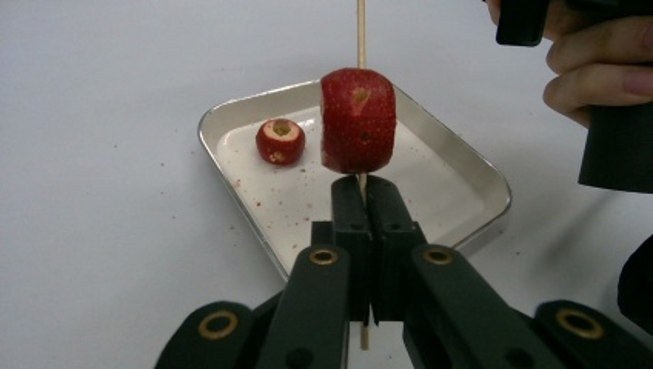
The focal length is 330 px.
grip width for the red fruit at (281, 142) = 2.8 centimeters.
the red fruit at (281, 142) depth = 19.2 centimeters.
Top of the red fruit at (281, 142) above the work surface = 2.1 centimeters.
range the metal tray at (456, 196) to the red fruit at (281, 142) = 11.4 centimeters.
